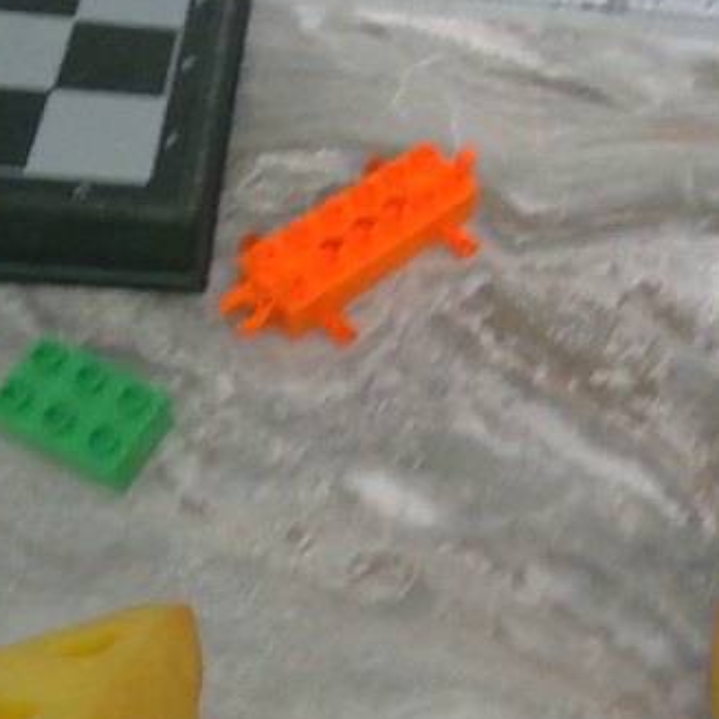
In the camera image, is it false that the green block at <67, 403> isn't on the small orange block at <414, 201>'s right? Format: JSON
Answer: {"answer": "no"}
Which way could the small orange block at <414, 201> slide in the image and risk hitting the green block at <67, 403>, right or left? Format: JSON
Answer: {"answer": "left"}
